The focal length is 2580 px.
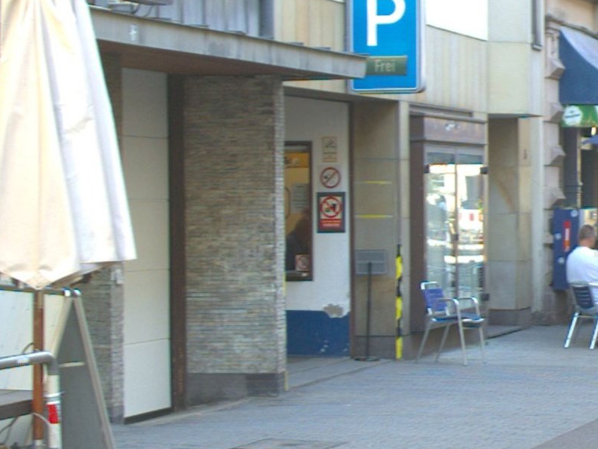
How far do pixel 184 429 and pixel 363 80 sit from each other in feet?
15.2

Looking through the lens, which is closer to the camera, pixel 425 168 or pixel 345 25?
pixel 345 25

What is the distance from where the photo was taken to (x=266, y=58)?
17805mm

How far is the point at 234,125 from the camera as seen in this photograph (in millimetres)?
20935

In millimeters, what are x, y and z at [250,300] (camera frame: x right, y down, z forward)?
(-391, 611, 20919)

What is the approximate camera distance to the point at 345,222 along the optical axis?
25705mm

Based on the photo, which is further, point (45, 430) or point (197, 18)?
point (197, 18)

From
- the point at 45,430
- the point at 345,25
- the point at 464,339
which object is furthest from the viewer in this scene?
the point at 464,339

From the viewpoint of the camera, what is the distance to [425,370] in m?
24.3

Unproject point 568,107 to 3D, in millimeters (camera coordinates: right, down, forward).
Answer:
(3394, -1472, 32550)

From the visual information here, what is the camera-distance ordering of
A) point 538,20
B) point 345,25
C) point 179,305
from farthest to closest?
point 538,20
point 345,25
point 179,305

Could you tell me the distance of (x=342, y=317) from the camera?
1013 inches

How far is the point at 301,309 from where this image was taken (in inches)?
826

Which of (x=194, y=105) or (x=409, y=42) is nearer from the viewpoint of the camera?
(x=194, y=105)

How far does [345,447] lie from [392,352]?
900 centimetres

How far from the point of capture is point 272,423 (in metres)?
18.5

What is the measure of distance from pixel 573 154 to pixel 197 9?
561 inches

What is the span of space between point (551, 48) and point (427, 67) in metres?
6.83

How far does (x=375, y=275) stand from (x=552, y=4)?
581cm

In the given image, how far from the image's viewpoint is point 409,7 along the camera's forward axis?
2332 cm

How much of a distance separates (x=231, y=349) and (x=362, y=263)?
487cm

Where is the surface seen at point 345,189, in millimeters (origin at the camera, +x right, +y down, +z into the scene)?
(458, -344, 25673)

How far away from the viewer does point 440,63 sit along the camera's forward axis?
76.4 ft
